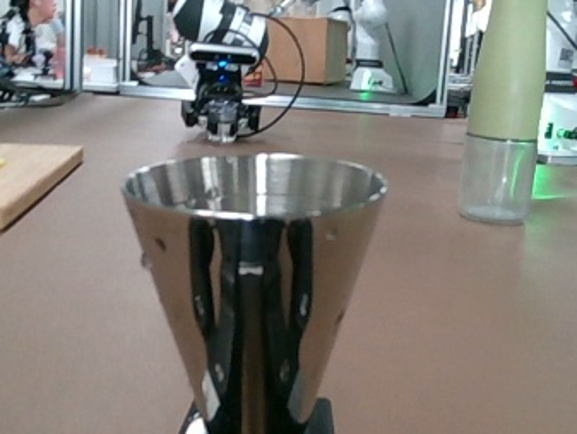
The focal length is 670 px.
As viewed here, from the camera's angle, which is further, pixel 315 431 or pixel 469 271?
pixel 469 271

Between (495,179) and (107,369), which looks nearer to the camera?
(107,369)

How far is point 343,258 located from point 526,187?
0.58 meters

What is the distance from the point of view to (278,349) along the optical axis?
0.366 feet

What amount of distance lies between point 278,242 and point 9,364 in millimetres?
252

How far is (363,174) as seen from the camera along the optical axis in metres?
0.13

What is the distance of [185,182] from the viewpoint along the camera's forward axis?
0.14m

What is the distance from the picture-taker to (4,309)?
37.1 centimetres

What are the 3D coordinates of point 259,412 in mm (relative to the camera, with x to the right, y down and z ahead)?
(-5, 34, 118)

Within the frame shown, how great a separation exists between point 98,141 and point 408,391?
80.0 centimetres

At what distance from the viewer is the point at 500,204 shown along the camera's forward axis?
64.6 centimetres

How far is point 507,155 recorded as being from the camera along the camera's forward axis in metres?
0.63

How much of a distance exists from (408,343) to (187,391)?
127 millimetres

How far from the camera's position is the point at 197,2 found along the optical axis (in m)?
1.14

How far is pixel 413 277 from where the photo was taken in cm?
47.6

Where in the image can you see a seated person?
(31, 18)

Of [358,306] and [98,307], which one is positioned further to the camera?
[358,306]

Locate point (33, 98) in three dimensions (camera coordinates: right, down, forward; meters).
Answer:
(-0.615, -0.286, 1.598)
